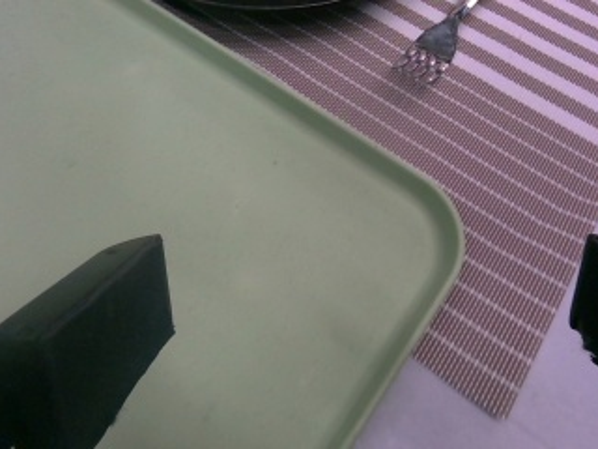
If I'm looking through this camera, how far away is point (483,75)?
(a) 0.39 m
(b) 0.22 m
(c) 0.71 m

b

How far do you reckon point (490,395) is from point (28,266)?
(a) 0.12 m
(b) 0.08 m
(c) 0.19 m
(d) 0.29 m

c

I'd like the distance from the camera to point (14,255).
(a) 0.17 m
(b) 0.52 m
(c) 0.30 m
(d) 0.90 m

a

